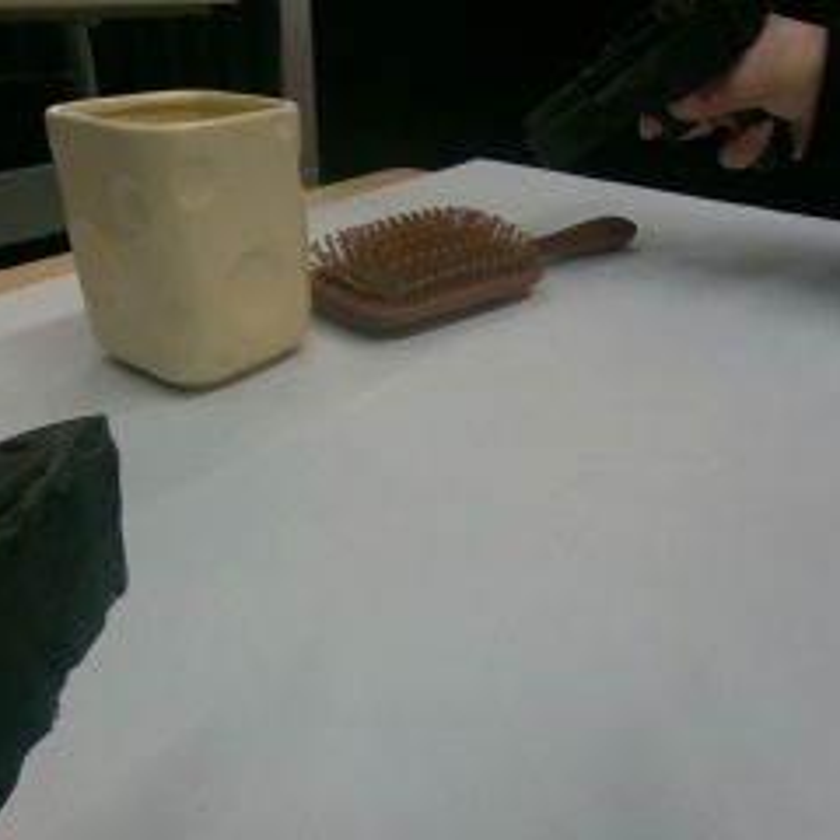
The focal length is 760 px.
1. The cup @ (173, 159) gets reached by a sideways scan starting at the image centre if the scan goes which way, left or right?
left
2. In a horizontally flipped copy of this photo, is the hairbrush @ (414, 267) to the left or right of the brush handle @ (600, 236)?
right
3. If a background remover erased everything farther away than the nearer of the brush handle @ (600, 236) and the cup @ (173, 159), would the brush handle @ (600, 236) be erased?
yes
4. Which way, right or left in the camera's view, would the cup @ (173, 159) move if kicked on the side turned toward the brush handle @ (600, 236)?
left
